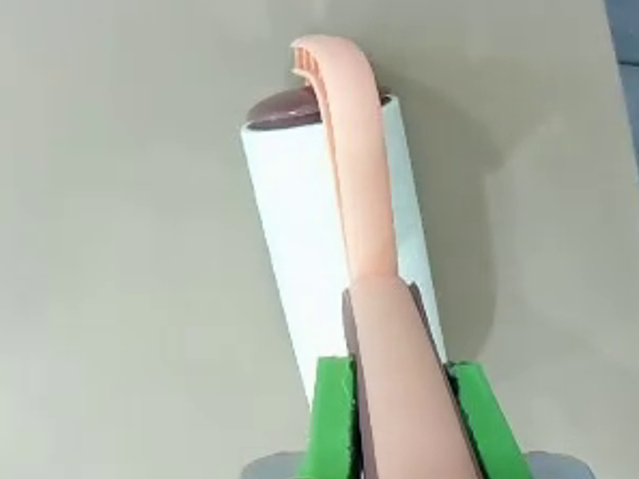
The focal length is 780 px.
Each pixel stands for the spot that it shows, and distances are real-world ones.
Any idea how far pixel (379, 437) is from pixel (597, 127)? Roughly is fine. Tell me briefly. Around 131 millimeters, point to point.
Please verify whether the lens is less than 100 millimeters from pixel (541, 114). Answer yes or no. No.
Is pixel (379, 437) or is pixel (158, 179) the farther one from the camera? Answer in a sentence. My answer is pixel (158, 179).
Please report the distance between the lens and pixel (76, 321). Roughly is fine. Answer in a sentence. I'd estimate 302 millimeters.
Could you figure out which of pixel (394, 400) and pixel (597, 127) is farther away? Answer in a sentence. It's pixel (597, 127).
Calculate the distance from pixel (455, 376) to pixel (76, 321). Roughly is fine. Answer in a sentence. That's roughly 202 millimeters.
Could you tell me how far apart pixel (158, 179) and pixel (394, 400) really are? Roughly is fine. Answer in a sentence. It comes to 158 millimeters.
Looking at this photo, what's the depth of pixel (455, 376)? Roughly is fine. Tell me briefly. Close to 142 millimeters.
